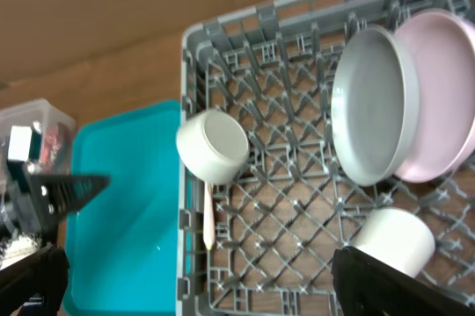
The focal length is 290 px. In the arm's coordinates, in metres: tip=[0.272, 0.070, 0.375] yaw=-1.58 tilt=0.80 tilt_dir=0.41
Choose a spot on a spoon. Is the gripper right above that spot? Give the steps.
Spoon: at (208, 215)
Where the gripper would land: (295, 245)
Offset right in the image ≈ -0.127 m
Offset up in the image ≈ 0.045 m
Image right, in the arm's axes = (cos(yaw), sin(yaw)) = (cos(-1.58), sin(-1.58)) = (-0.009, -1.000)
Image up, in the arm's axes = (-sin(yaw), cos(yaw)) = (1.000, -0.009)
Move = offset right × image right + offset up × image up = -0.127 × (-0.009, -1.000) + 0.045 × (1.000, -0.009) = (0.046, 0.127) m
New position = tip + move = (0.272, 0.070) + (0.046, 0.127) = (0.318, 0.197) m
Distance to move = √(0.046² + 0.127²) = 0.135 m
Lined up (within 0.02 m)? 0.135 ≥ 0.02, so no
